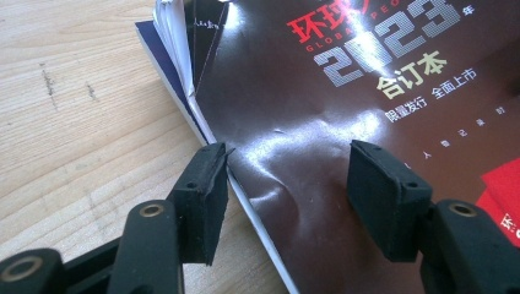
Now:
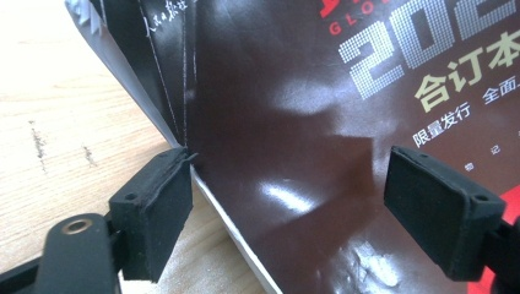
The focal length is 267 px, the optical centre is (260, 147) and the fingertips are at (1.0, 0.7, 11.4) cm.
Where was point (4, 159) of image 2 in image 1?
[21, 97]
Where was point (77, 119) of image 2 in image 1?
[81, 61]
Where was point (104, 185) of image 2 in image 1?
[105, 117]
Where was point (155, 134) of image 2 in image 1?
[151, 72]
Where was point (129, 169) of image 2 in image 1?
[127, 104]
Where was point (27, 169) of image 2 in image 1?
[40, 104]
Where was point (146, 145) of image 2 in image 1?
[143, 82]
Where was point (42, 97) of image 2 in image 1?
[50, 42]
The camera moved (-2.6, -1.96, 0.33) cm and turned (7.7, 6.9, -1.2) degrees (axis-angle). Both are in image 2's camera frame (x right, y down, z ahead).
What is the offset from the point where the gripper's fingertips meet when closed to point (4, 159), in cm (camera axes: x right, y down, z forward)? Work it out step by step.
Same point in image 1: (21, 97)
Lens distortion: small
Without the rotation = (21, 97) rotated by (-7.7, -6.9, 1.2) degrees = (-38, 124)
Disparity in x = -38 − 4 = -42 px
Pixels from centre = -38 − 260 = -298 px
Depth = (focal length × move right − pixels from centre × move ahead) ÷ disparity = (267 × (-2.6) − (-298) × 0.33) ÷ (-42) = (-694.2 − (-98.34)) ÷ (-42) = -595.86 ÷ (-42) = 14.2 cm
Right of the camera = (x − centre x) × depth ÷ focal length = (4 − 260) × 14.2 ÷ 267 = -13.6 cm
Down from the camera = (y − centre y) × depth ÷ focal length = (159 − 147) × 14.2 ÷ 267 = 0.6 cm
Offset = (right, down, depth) − fingertips = (-13.6, 0.6, 14.2) − (1.0, 0.7, 11.4) = (-14.6, -0.1, 2.8) cm
Between the fingers? no
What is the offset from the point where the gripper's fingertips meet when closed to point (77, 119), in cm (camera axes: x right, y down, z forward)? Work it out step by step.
Same point in image 1: (81, 61)
Lens distortion: small
Without the rotation = (81, 61) rotated by (-7.7, -6.9, 1.2) degrees = (40, 89)
Disparity in x = 40 − 77 = -37 px
Pixels from centre = 40 − 260 = -220 px
Depth = (focal length × move right − pixels from centre × move ahead) ÷ disparity = (267 × (-2.6) − (-220) × 0.33) ÷ (-37) = (-694.2 − (-72.6)) ÷ (-37) = -621.6 ÷ (-37) = 16.8 cm
Right of the camera = (x − centre x) × depth ÷ focal length = (77 − 260) × 16.8 ÷ 267 = -11.5 cm
Down from the camera = (y − centre y) × depth ÷ focal length = (119 − 147) × 16.8 ÷ 267 = -1.8 cm
Offset = (right, down, depth) − fingertips = (-11.5, -1.8, 16.8) − (1.0, 0.7, 11.4) = (-12.5, -2.5, 5.4) cm
Between the fingers? no
